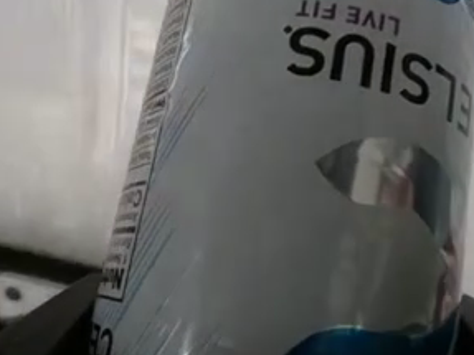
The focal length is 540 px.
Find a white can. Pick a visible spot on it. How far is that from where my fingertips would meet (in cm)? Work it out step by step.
Where the fingertips would meet: pixel (236, 294), depth ~ 11.0 cm
White can: pixel (314, 180), depth ~ 5.9 cm
Ahead = object depth - fingertip depth = 5.9 - 11.0 = -5.1 cm
Right of the fingertips ~ 0.4 cm
Down from the fingertips ~ -2.1 cm
Straight-line distance = sqrt(ahead**2 + right**2 + down**2) = sqrt((-5.1)**2 + 0.4**2 + (-2.1)**2) = 5.5 cm
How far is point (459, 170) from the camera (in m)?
0.07
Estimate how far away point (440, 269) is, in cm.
6.2
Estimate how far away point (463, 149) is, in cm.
6.8
